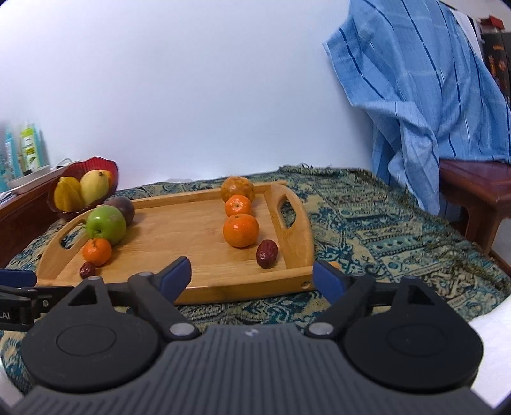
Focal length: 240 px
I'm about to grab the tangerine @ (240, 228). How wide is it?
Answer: About 4.1cm across.
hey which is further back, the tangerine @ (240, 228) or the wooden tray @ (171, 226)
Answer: The wooden tray, I'd say.
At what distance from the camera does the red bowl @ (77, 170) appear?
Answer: The depth is 54.8cm.
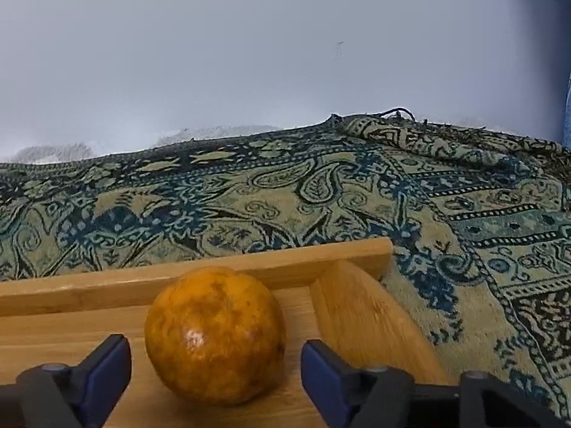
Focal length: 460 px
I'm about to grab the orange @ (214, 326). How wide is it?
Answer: About 5.1cm across.
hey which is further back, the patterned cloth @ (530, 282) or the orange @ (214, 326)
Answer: The patterned cloth, I'd say.
